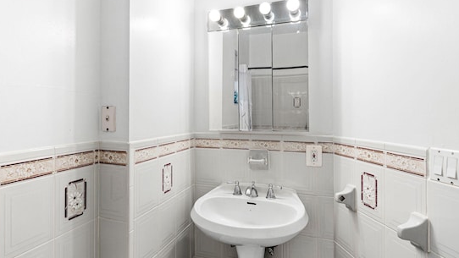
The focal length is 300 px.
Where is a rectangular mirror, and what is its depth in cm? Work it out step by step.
Location: (259, 78)
Edge pixels: (246, 130), (273, 24)
Span in pixels = sqrt((273 - 246)**2 + (130 - 24)**2) = 109 px
Real span ~ 61.0 cm
Depth = focal length * real span / span in pixels = 300 * 61.0 / 109 = 167.9 cm
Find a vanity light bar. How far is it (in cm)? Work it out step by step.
Location: (258, 14)
Edge pixels: (207, 22), (307, 8)
Span in pixels = sqrt((307 - 207)**2 + (22 - 8)**2) = 101 px
Real span ~ 55.4 cm
Depth = focal length * real span / span in pixels = 300 * 55.4 / 101 = 164.6 cm
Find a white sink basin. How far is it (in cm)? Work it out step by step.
Location: (250, 216)
Edge pixels: (190, 214), (307, 218)
Span in pixels = sqrt((307 - 190)**2 + (218 - 214)**2) = 117 px
Real span ~ 58.6 cm
Depth = focal length * real span / span in pixels = 300 * 58.6 / 117 = 150.3 cm
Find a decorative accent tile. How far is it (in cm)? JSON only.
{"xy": [25, 170], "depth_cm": 98.1}
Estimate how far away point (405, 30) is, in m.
1.035
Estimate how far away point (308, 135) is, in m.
1.588
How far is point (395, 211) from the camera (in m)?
1.093
